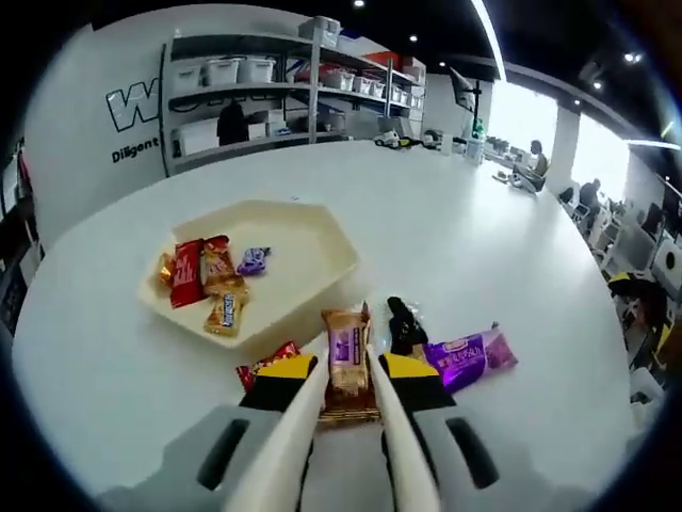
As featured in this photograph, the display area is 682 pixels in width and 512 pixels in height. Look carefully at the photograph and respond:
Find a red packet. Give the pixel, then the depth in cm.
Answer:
(247, 377), 10.9 cm

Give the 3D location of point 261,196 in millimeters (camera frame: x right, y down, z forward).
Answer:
(-148, -103, 366)

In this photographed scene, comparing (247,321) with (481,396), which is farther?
(247,321)

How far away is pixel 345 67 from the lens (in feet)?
8.24

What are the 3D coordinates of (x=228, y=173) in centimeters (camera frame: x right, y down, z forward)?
(-32.3, -22.6, 53.0)

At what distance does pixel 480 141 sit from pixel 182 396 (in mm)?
1272

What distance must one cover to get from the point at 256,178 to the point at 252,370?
454 mm

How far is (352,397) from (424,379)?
1.66 inches

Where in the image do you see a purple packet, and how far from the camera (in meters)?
[466, 357], 0.118 meters

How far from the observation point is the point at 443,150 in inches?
41.58

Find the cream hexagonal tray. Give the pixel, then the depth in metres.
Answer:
(304, 251), 0.221 metres

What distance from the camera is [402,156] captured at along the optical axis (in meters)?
0.80

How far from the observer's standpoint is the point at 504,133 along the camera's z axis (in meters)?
3.46

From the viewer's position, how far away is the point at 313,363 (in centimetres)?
9.9

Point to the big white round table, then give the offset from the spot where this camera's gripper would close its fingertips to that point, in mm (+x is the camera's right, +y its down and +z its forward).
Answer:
(448, 229), offset (147, -87, 171)

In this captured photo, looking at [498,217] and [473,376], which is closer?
[473,376]

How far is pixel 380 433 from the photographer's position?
9.5cm

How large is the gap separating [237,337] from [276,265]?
8.4 centimetres

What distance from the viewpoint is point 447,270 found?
0.22 m

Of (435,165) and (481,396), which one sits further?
(435,165)

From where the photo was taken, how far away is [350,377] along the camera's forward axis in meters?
0.10
